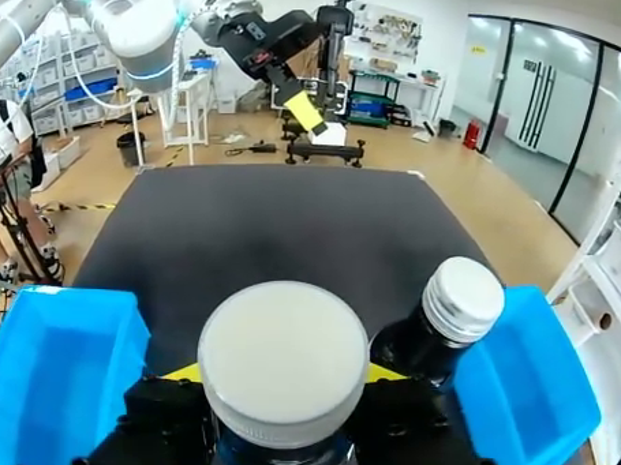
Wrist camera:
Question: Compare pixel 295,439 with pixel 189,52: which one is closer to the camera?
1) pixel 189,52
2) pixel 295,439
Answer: 2) pixel 295,439

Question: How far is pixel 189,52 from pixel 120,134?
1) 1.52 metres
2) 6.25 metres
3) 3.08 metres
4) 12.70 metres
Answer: 1) 1.52 metres

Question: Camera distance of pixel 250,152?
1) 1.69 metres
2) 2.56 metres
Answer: 2) 2.56 metres

